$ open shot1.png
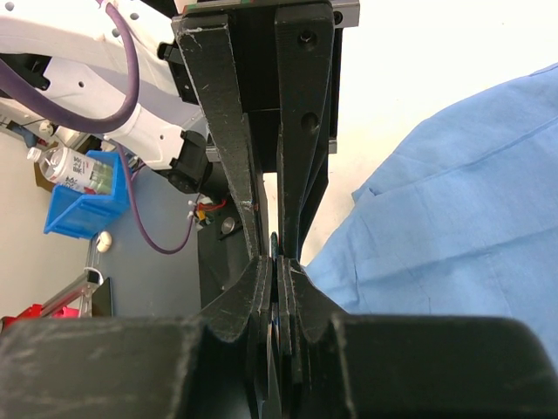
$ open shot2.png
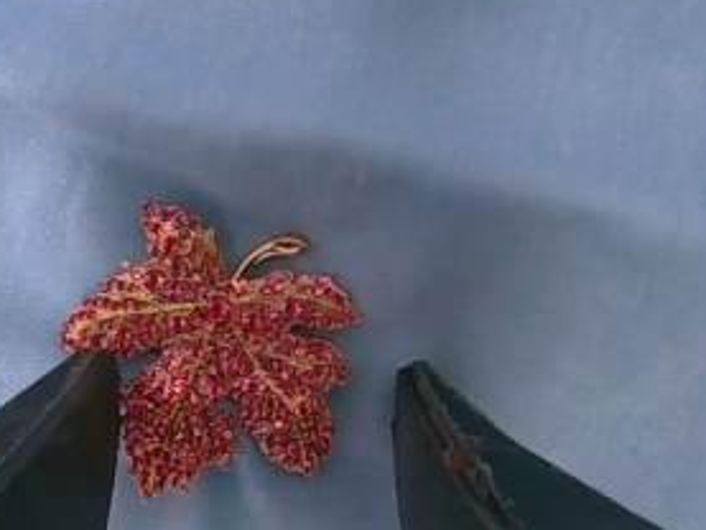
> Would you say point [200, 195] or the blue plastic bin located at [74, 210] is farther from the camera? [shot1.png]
the blue plastic bin located at [74, 210]
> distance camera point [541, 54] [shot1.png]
373 mm
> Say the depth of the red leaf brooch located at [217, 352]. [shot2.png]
146 mm
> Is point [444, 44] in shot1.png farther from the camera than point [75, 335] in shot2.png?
yes
